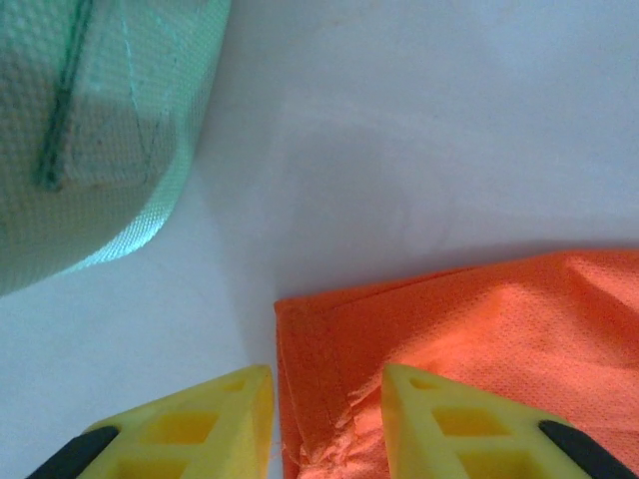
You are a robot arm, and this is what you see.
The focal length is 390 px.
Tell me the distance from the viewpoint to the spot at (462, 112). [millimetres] 110 mm
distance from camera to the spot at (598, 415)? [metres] 0.122 m
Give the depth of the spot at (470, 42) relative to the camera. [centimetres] 10.7 cm
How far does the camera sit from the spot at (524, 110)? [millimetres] 110 mm
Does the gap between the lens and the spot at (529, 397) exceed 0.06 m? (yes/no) yes
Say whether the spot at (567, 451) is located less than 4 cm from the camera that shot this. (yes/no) no
